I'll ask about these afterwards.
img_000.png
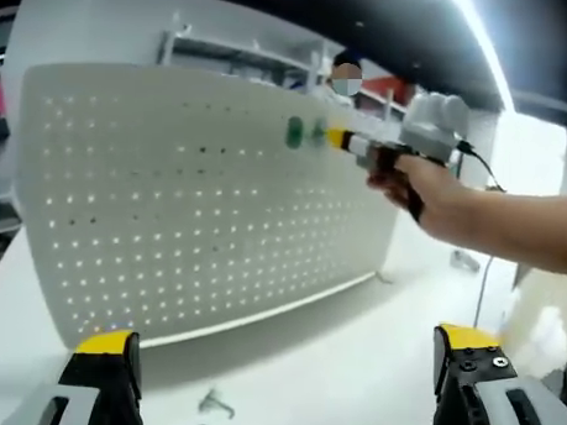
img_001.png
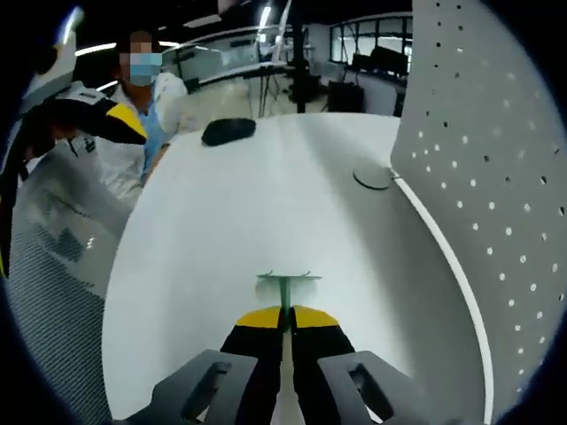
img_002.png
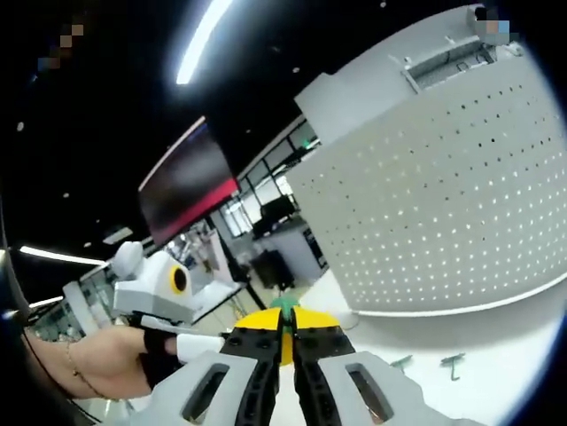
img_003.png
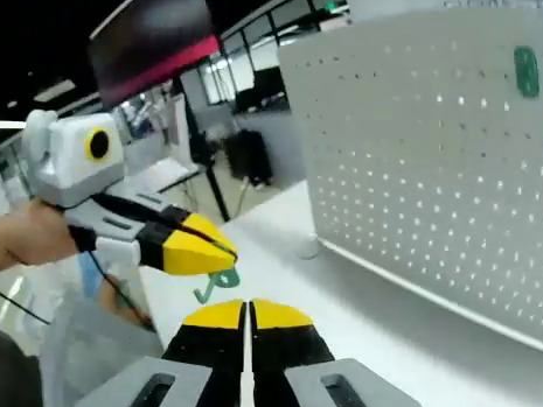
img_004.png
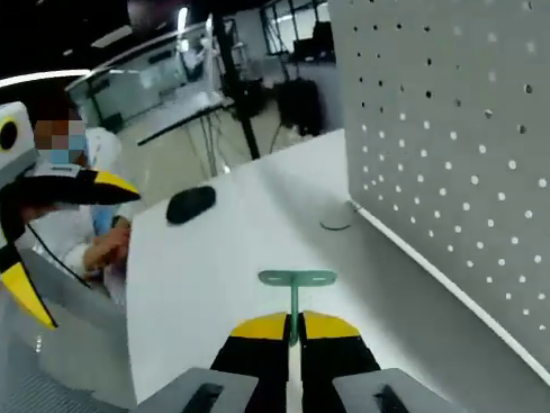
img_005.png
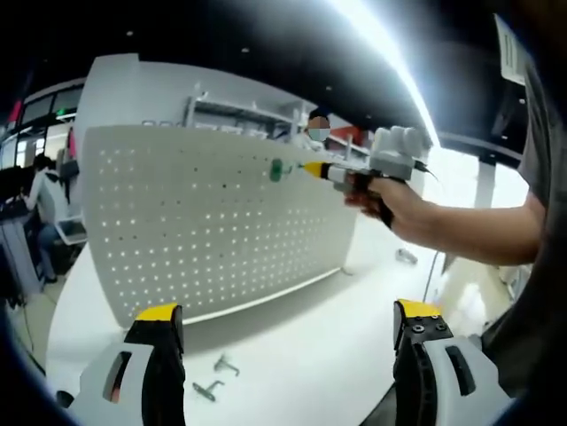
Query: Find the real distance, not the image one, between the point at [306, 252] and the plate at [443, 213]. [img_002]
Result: 90.9 in
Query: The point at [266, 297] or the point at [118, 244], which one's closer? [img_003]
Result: the point at [118, 244]
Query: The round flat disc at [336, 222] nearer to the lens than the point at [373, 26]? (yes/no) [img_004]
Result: no
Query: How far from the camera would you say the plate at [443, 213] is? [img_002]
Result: 7.8 in
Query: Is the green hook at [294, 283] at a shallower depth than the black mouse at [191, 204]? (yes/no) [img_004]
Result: yes
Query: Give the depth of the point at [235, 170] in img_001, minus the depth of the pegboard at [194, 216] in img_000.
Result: -2.9 in
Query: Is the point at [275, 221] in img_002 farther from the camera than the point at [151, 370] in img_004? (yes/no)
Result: yes
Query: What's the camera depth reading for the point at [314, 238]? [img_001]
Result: 6.3 in
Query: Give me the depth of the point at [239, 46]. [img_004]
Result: 149.7 in
